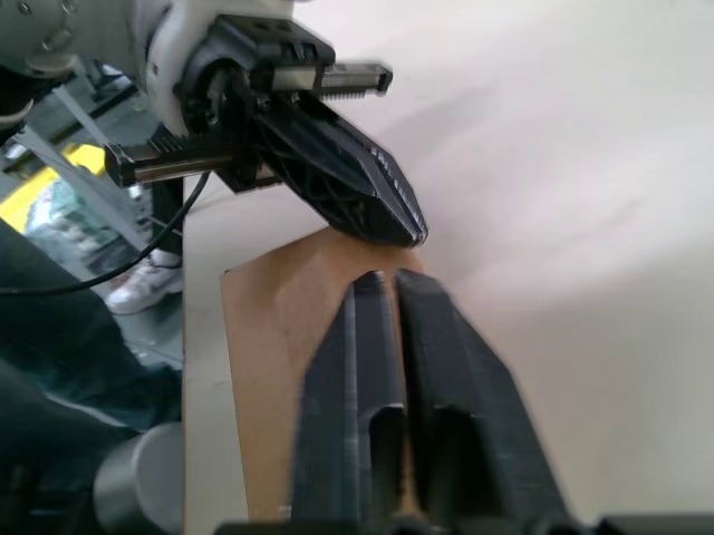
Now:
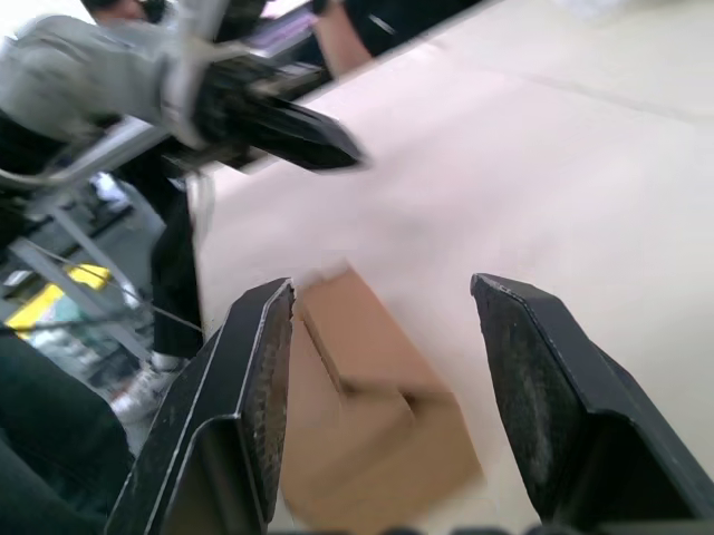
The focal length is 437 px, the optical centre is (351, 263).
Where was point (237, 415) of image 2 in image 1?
on the gripper
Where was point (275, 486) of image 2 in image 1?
on the gripper
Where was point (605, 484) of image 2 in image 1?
on the gripper
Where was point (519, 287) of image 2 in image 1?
on the gripper
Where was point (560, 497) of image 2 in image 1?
on the gripper
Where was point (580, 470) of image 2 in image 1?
on the gripper
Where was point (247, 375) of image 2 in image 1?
on the gripper
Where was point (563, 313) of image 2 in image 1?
on the gripper
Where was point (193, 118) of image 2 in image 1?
moved
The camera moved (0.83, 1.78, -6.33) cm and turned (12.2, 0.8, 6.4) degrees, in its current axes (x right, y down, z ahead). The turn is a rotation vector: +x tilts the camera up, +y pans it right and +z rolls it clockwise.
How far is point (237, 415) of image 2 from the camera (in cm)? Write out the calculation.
In image 1: it moves with the camera, so can't triangulate
Estimated depth ≈ 5.7 cm
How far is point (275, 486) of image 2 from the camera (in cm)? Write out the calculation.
In image 1: it moves with the camera, so can't triangulate
Estimated depth ≈ 7.3 cm
